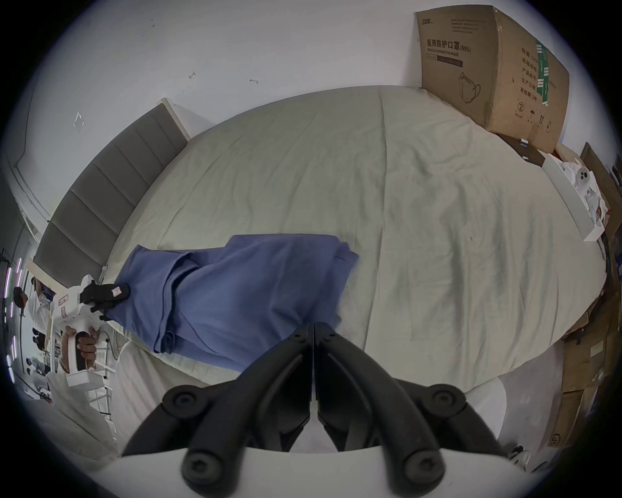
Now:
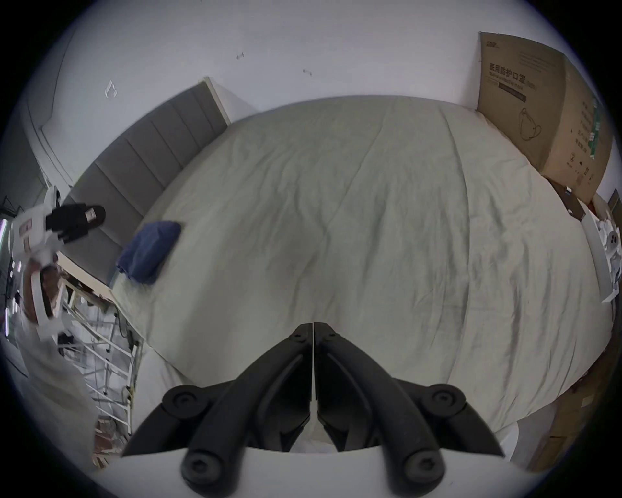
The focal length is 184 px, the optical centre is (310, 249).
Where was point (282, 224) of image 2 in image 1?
[220, 212]
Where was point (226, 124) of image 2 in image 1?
[186, 140]
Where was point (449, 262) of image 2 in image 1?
[361, 212]
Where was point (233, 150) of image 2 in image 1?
[190, 163]
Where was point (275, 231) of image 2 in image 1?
[214, 219]
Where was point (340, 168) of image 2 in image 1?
[270, 159]
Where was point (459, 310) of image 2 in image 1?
[375, 253]
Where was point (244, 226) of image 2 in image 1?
[192, 221]
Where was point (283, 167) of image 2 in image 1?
[226, 168]
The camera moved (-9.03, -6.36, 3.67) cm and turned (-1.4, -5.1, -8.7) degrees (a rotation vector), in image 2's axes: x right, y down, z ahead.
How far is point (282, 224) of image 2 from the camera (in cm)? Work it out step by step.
Same point in image 1: (220, 212)
Lens distortion: too large to triangulate
Depth by eye ~ 31.4 cm
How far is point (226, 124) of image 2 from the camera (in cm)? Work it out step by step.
Same point in image 1: (186, 140)
Lens distortion: too large to triangulate
Depth by eye ~ 91.5 cm
